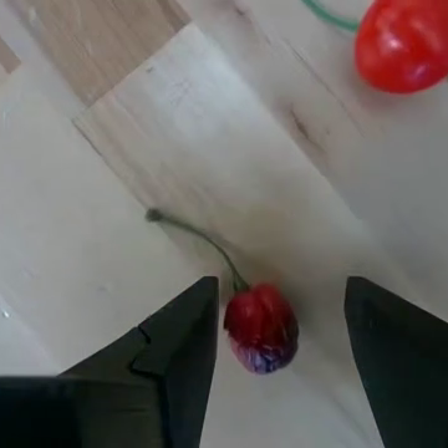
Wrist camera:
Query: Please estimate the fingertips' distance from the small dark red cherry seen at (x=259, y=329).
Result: 0.016m.
